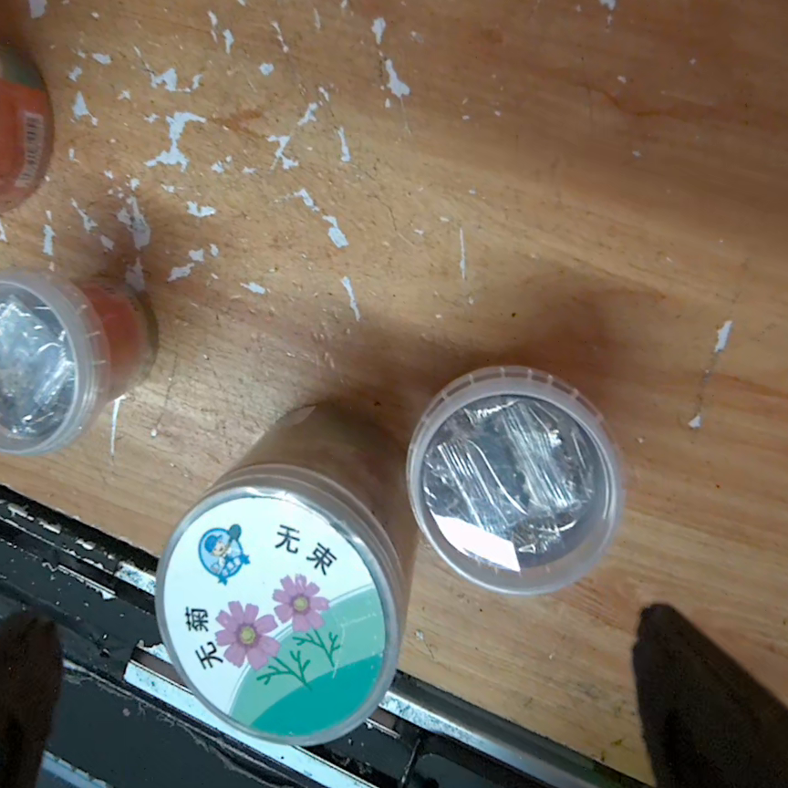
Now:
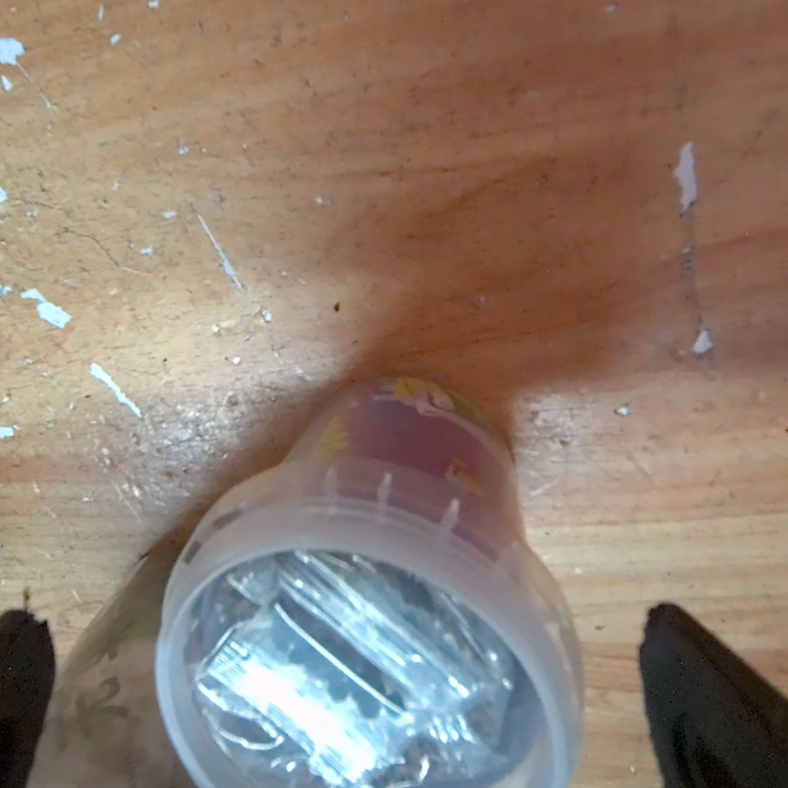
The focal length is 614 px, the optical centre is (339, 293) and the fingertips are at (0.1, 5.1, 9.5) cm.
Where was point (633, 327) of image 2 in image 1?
[664, 398]
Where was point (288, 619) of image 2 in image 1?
[491, 438]
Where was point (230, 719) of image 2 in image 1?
[435, 482]
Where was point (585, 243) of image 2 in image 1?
[659, 344]
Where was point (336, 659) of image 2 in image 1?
[504, 467]
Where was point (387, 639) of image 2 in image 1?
[537, 464]
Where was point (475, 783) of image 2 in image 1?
[548, 557]
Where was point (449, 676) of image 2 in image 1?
[560, 491]
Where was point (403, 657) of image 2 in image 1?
[541, 475]
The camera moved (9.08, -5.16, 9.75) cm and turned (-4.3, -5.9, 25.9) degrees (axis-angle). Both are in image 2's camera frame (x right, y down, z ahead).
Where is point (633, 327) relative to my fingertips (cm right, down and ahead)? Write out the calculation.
Same point in image 1: (664, 398)
Lens distortion: small
Corrected for the turn = (664, 398) rotated by (4.3, 5.9, -25.9) degrees = (752, 182)
Parallax in y = 182 - 327 = -145 px
Pixels from centre = 182 - 293 = -111 px
Depth = (focal length · move down - pixels from centre · move ahead) / parallax = (614 · (-5.16) - (-111) · 9.75) / (-145) = (-3168.24 - (-1082.25)) / (-145) = -2085.99 / (-145) = 14.4 cm
Right of the camera = (x - centre x) · depth / focal length = (633 - 339) · 14.4 / 614 = 6.9 cm
Down from the camera = (y - centre y) · depth / focal length = (327 - 293) · 14.4 / 614 = 0.8 cm
From the fingertips = (right, down, depth) - fingertips = (6.9, 0.8, 14.4) - (0.1, 5.1, 9.5) = (6.8, -4.3, 4.9) cm
Between the fingers? no
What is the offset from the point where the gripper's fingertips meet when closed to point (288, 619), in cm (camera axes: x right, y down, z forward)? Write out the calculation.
Same point in image 1: (491, 438)
Lens distortion: small
Corrected for the turn = (491, 438) rotated by (4.3, 5.9, -25.9) degrees = (596, 299)
Parallax in y = 299 - 619 = -320 px
Pixels from centre = 299 - 293 = 6 px
Depth = (focal length · move down - pixels from centre · move ahead) / parallax = (614 · (-5.16) - 6 · 9.75) / (-320) = (-3168.24 - 58.5) / (-320) = -3226.74 / (-320) = 10.1 cm
Right of the camera ≈ -0.8 cm
Down from the camera ≈ 5.0 cm
From the fingertips = (right, down, depth) - fingertips = (-0.8, 5.0, 10.1) - (0.1, 5.1, 9.5) = (-0.9, -0.1, 0.6) cm
Between the fingers? maybe
